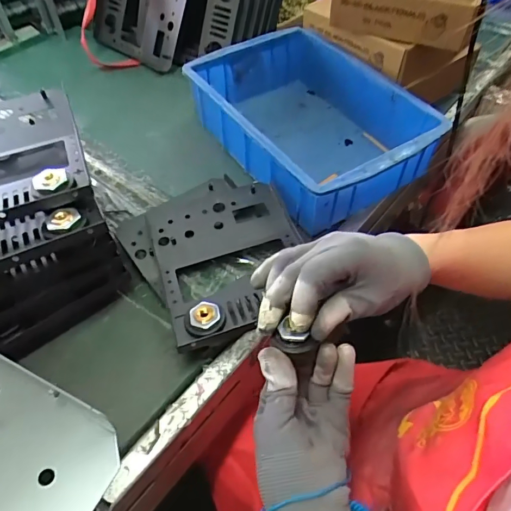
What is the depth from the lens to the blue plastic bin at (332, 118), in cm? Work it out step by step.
Edges: (239, 43), (388, 196)
True size across the line of sight ≈ 27.2 cm
Size in the image = sqrt((388 - 239)^2 + (196 - 43)^2) = 214 px
Focal length ≈ 440 px
Depth = focal length * true size / size in the image = 440 * 27.2 / 214 = 55.9 cm
